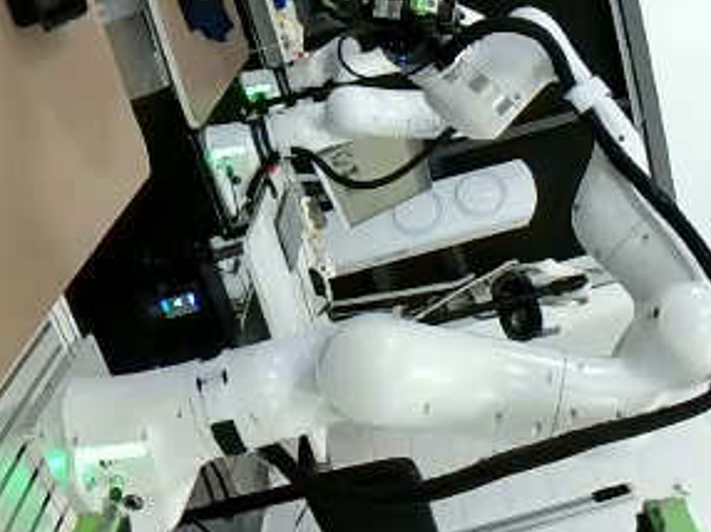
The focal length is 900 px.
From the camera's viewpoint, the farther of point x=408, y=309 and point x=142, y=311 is point x=408, y=309.
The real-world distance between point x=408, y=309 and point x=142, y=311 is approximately 9.5 feet.
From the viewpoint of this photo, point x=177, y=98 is 6.1 feet away.
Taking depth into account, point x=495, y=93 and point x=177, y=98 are 3.2 feet apart.
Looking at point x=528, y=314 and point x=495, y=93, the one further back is point x=528, y=314.
